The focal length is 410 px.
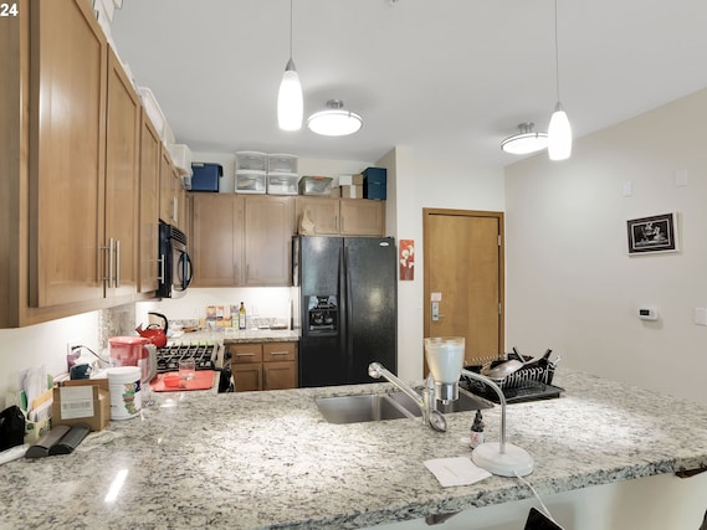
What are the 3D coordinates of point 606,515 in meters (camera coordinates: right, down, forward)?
(0.87, 0.87, 1.42)

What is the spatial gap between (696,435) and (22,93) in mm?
2056

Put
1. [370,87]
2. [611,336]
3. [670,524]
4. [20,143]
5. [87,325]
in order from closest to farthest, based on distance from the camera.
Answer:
[20,143] → [670,524] → [87,325] → [370,87] → [611,336]

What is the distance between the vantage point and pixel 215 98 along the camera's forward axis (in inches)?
112

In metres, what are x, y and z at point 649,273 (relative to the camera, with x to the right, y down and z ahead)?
(2.14, 0.06, 2.97)

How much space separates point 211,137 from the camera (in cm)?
362

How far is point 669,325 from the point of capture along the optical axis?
9.29 feet

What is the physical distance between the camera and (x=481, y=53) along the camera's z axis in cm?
226

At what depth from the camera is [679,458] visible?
45.5 inches

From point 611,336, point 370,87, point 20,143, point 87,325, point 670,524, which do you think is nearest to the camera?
point 20,143

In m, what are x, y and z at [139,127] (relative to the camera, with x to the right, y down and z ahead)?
(-0.94, -0.61, 1.84)

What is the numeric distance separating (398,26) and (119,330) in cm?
237

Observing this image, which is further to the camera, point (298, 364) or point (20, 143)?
point (298, 364)

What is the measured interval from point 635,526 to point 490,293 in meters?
3.15

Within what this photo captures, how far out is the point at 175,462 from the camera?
1.16m

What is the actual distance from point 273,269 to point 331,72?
2.04 m

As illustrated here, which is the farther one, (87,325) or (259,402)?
(87,325)

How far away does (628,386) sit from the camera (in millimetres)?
1890

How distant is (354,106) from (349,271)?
1.38 meters

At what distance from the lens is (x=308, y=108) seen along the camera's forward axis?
2.96 meters

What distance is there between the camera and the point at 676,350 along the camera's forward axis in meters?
2.78

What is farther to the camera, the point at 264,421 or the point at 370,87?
the point at 370,87

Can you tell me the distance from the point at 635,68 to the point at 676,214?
1.04 metres
